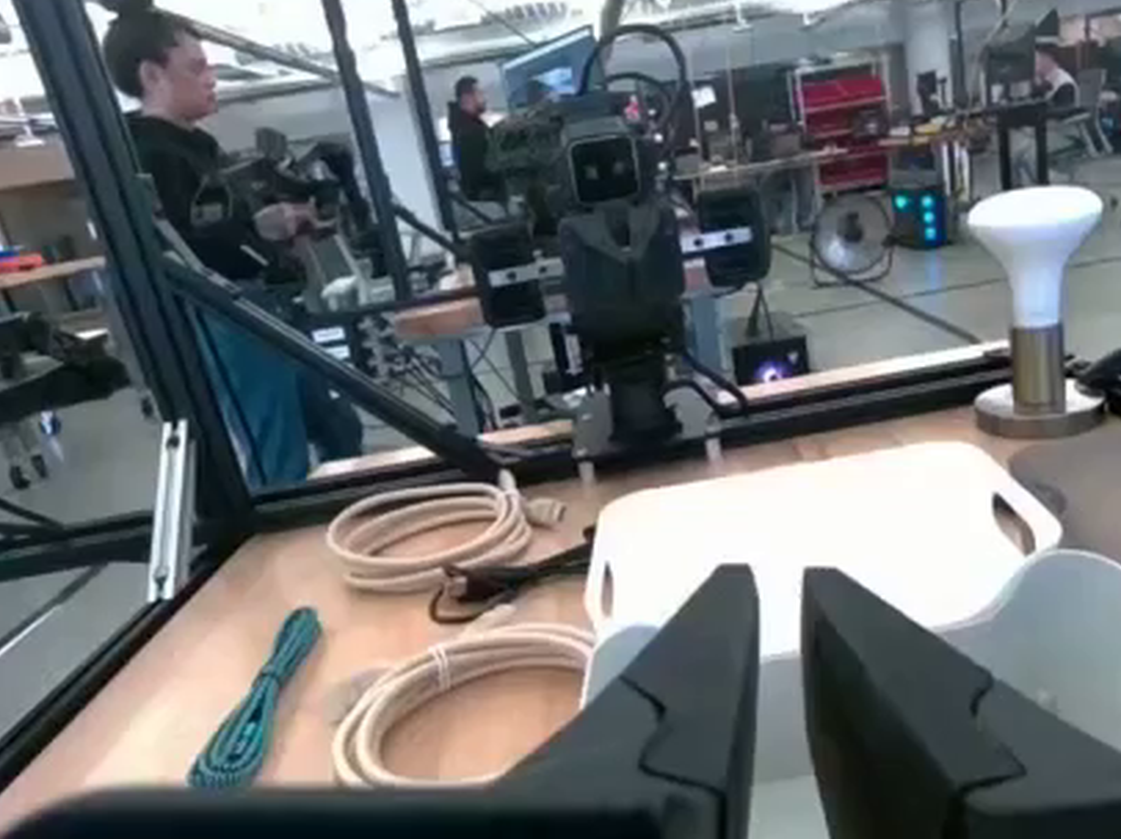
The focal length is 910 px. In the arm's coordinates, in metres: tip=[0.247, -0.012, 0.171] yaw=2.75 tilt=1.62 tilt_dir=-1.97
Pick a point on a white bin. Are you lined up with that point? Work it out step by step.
White bin: at (1056, 638)
Going straight down, the gripper lands: below the image
Offset right in the image ≈ 0.102 m
Offset up in the image ≈ 0.208 m
Image right, in the arm's axes = (cos(yaw), sin(yaw)) = (cos(2.75), sin(2.75)) = (-0.924, 0.382)
Image up, in the arm's axes = (-sin(yaw), cos(yaw)) = (-0.382, -0.924)
Move = offset right * image right + offset up * image up = 0.102 * (-0.924, 0.382) + 0.208 * (-0.382, -0.924) = (-0.174, -0.153) m
Target = tip + move = (0.247, -0.012) + (-0.174, -0.153) = (0.073, -0.165) m
Length of the move = sqrt((-0.174)^2 + (-0.153)^2) = 0.232 m
Lined up (within 0.02 m)? 0.232 >= 0.02, so no
